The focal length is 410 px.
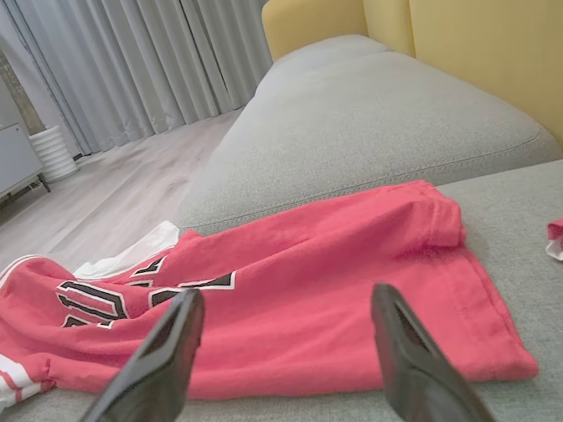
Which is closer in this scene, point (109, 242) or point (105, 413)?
point (105, 413)

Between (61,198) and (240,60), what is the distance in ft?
5.913

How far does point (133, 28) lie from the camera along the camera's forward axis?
349.4 centimetres

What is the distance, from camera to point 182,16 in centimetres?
344.3

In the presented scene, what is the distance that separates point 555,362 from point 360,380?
0.082 metres

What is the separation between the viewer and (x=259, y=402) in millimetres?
191

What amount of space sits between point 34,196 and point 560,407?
3371 mm

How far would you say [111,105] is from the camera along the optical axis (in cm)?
373.7

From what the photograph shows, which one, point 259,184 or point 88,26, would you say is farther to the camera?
point 88,26

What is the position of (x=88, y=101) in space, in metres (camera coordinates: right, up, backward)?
(-1.678, 0.941, -3.726)

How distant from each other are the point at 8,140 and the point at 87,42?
1298mm

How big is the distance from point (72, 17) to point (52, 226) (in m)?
2.187

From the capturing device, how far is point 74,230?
1.925 m

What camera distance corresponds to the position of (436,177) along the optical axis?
0.526m

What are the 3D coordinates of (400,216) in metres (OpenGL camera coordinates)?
(0.074, -0.004, -0.260)

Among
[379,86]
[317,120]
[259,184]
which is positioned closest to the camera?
[259,184]

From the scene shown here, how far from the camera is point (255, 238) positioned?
32.2 cm

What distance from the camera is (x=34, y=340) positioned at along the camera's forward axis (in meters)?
0.273

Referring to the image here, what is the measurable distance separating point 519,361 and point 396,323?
0.365 ft

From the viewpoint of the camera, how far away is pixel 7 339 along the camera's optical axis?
0.293 meters

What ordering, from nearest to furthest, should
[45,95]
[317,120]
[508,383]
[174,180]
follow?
[508,383], [317,120], [174,180], [45,95]

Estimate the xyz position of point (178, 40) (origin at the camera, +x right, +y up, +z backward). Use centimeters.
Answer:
(-82.4, 135.5, -351.1)

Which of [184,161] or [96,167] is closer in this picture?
[184,161]
